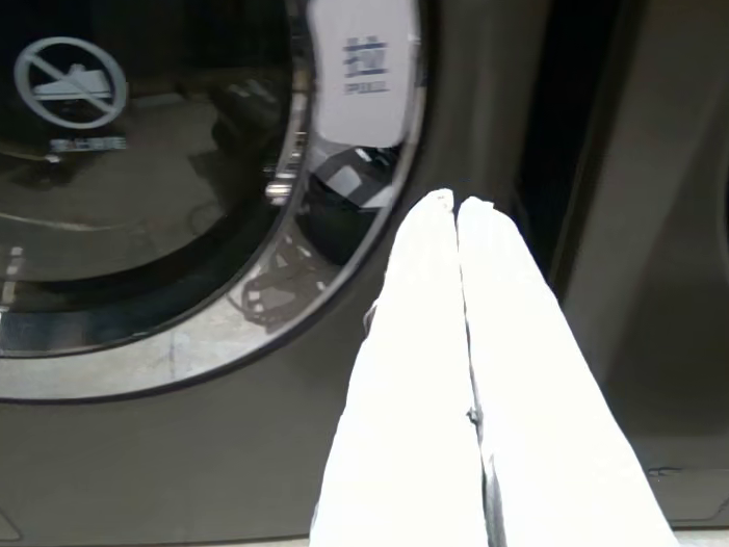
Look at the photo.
**Which object has the greater depth, the spot at [716, 422] or the spot at [145, 256]?
A: the spot at [716, 422]
B: the spot at [145, 256]**
A

**From the camera, how far is the spot at [130, 258]?
A: 0.452 m
B: 0.865 m**
A

**Quick one: depth of the spot at [288, 272]?
A: 0.251 m
B: 0.827 m
C: 1.500 m
D: 0.456 m**
D

**How far off is the spot at [642, 197] from whoever took this picture?
A: 0.743 m
B: 0.439 m**
B

